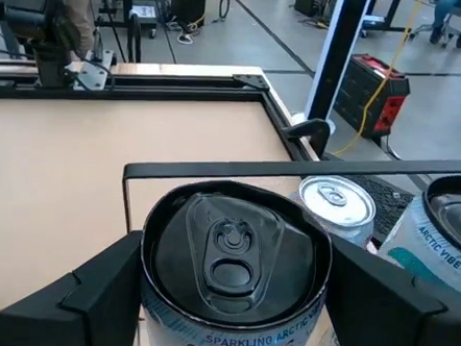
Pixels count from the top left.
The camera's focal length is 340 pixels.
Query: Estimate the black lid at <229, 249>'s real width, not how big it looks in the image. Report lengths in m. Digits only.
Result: 0.048
